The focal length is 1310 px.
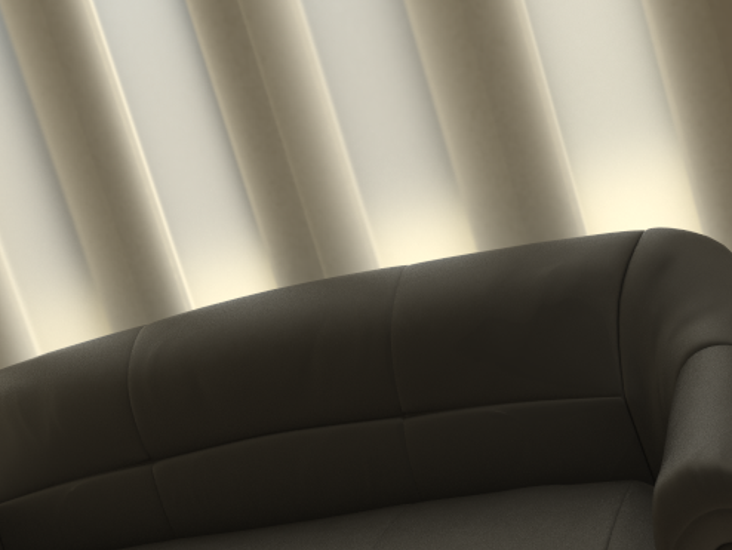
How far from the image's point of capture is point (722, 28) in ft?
9.67

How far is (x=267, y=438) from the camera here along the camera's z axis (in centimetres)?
311

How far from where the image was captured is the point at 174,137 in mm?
3442

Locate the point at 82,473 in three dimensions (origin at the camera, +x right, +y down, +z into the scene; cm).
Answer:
(-71, 50, 330)

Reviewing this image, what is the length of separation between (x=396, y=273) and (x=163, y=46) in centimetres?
88

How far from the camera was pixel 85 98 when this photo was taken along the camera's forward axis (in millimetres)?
3491

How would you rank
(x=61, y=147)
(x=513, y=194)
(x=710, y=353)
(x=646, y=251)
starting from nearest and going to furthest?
1. (x=710, y=353)
2. (x=646, y=251)
3. (x=513, y=194)
4. (x=61, y=147)

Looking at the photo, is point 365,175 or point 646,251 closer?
point 646,251

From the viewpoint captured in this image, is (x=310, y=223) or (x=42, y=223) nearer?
(x=310, y=223)

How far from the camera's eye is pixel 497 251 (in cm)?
302

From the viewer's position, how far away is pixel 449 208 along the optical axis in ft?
10.7

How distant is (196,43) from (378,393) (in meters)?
1.04

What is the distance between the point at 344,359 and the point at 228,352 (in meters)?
0.31

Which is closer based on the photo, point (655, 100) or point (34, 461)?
point (655, 100)

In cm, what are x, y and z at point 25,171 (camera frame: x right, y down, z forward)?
(-94, -29, 361)

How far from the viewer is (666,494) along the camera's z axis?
220 centimetres

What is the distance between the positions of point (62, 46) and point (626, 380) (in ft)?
5.66

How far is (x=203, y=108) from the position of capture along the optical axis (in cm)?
339

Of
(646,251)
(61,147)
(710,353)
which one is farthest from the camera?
(61,147)

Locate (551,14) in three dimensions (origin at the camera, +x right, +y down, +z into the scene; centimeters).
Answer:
(43, -61, 305)

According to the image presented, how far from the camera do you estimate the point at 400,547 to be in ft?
8.71

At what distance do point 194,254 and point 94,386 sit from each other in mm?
466

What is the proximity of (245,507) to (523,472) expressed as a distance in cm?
69
